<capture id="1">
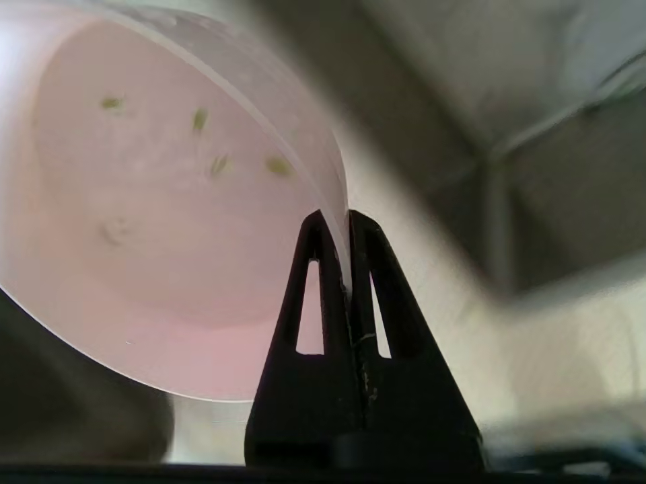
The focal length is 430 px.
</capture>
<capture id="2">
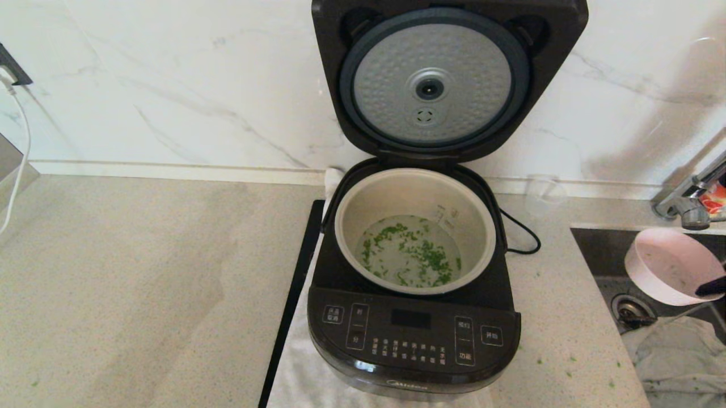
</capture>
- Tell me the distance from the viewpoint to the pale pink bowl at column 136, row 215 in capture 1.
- Approx. 0.19 m.
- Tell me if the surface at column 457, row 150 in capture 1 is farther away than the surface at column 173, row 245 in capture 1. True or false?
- True.
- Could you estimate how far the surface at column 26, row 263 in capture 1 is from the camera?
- Approx. 0.17 m.
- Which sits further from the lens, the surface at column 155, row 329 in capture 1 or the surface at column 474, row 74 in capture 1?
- The surface at column 474, row 74 in capture 1.
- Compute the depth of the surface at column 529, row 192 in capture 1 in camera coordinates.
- Approx. 0.38 m.
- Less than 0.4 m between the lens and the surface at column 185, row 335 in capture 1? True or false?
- True.
